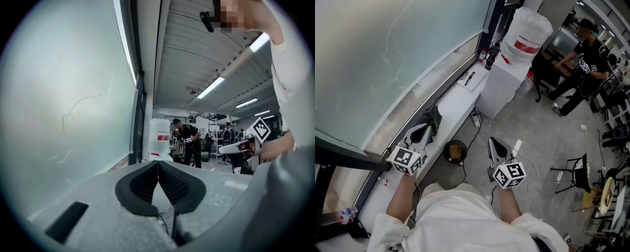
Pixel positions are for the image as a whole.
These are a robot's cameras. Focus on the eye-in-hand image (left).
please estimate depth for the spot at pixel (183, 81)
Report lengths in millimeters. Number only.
2256

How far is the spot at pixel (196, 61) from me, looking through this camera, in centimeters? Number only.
139.2

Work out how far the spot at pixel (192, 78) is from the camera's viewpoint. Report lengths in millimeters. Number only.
2081

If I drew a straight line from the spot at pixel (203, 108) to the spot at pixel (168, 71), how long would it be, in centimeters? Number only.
351.7

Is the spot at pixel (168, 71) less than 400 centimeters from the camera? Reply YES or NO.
YES

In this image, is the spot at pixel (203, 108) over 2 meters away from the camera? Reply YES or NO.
YES

